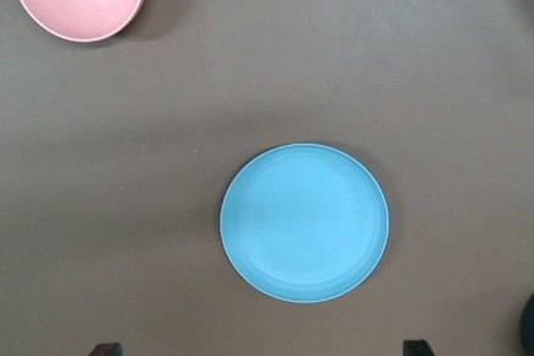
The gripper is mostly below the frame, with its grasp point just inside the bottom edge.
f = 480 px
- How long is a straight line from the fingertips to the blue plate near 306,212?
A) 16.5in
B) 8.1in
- A
